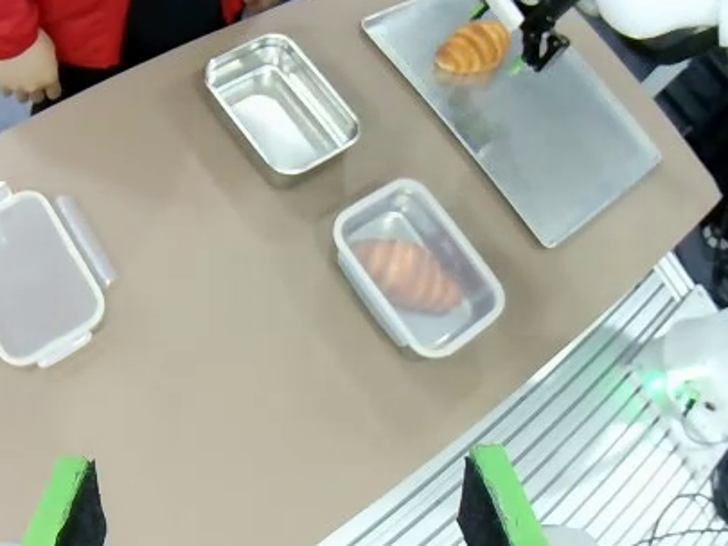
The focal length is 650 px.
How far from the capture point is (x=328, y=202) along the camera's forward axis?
771 mm

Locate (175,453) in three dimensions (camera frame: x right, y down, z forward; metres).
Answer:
(-0.189, 0.184, 0.625)

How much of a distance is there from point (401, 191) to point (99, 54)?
0.44 meters

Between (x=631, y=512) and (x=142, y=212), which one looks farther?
(x=631, y=512)

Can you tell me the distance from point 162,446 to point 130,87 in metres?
0.44

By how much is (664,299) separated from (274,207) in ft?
2.25

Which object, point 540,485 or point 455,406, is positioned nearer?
point 455,406

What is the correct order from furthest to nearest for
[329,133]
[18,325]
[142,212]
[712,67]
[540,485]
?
[712,67], [540,485], [329,133], [142,212], [18,325]

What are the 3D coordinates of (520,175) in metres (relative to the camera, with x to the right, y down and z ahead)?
(0.213, -0.132, 0.862)

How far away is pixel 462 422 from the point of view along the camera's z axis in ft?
2.36

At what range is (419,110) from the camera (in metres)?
0.86

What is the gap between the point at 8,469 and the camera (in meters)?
0.57

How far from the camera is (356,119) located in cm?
75.9

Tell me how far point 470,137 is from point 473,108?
0.170ft

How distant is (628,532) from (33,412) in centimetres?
82.9

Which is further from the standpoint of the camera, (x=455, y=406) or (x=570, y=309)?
(x=570, y=309)

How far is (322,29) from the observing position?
866 mm

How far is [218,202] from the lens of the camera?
73.3cm

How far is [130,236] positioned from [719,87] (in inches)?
100.53

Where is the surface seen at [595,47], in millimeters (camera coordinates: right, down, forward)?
(397, -376, 1010)

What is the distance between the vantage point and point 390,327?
0.72 m

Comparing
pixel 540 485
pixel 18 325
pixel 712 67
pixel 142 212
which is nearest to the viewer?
pixel 18 325

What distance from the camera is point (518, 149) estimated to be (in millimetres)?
876
